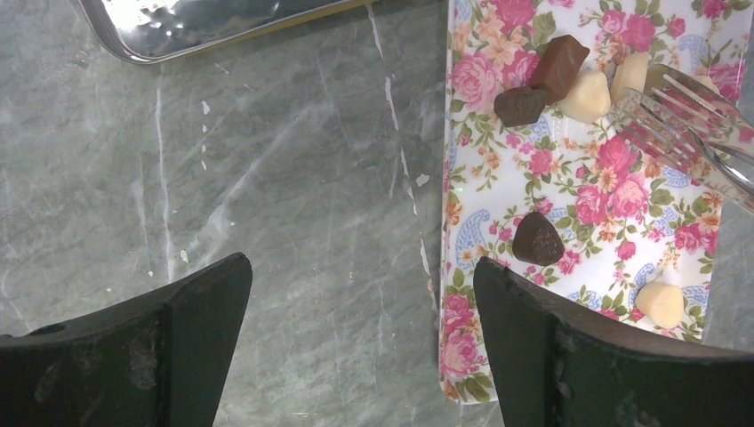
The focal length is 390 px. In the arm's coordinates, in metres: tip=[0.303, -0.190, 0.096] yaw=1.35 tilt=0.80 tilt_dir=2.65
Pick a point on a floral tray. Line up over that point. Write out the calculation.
Floral tray: at (635, 217)
Spot straight below the gripper: (329, 228)
Offset right in the picture ≈ 0.218 m
Offset up in the picture ≈ 0.002 m
Picture right, in the arm's axes = (cos(yaw), sin(yaw)) = (cos(1.35), sin(1.35)) = (0.219, 0.976)
Picture up, in the arm's axes = (-sin(yaw), cos(yaw)) = (-0.976, 0.219)
Move = offset right × picture right + offset up × picture up = 0.218 × (0.219, 0.976) + 0.002 × (-0.976, 0.219) = (0.046, 0.213) m
New position = tip + move = (0.303, -0.190) + (0.046, 0.213) = (0.349, 0.023) m
Distance to move = √(0.046² + 0.213²) = 0.218 m
Lined up before moving (within 0.02 m)? 0.218 ≥ 0.02, so no
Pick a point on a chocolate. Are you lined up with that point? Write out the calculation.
Chocolate: at (538, 244)
Spot straight below the gripper: (329, 228)
Offset right in the picture ≈ 0.131 m
Offset up in the picture ≈ -0.012 m
Picture right, in the arm's axes = (cos(yaw), sin(yaw)) = (cos(1.35), sin(1.35)) = (0.219, 0.976)
Picture up, in the arm's axes = (-sin(yaw), cos(yaw)) = (-0.976, 0.219)
Move = offset right × picture right + offset up × picture up = 0.131 × (0.219, 0.976) + (-0.012) × (-0.976, 0.219) = (0.040, 0.125) m
New position = tip + move = (0.303, -0.190) + (0.040, 0.125) = (0.343, -0.065) m
Distance to move = √(0.040² + 0.125²) = 0.131 m
Lined up (within 0.02 m)? 0.131 ≥ 0.02, so no
